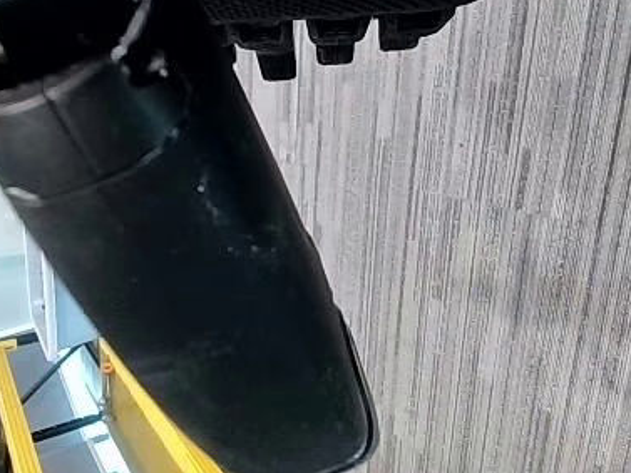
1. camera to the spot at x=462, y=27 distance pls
roughly 76.9 centimeters
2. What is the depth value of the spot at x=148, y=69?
roughly 6.7 centimeters
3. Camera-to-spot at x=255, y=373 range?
roughly 10.2 centimeters
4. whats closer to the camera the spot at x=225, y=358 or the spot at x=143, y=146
the spot at x=143, y=146
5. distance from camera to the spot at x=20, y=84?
roughly 6.6 centimeters
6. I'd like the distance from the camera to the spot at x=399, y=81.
roughly 88.5 centimeters
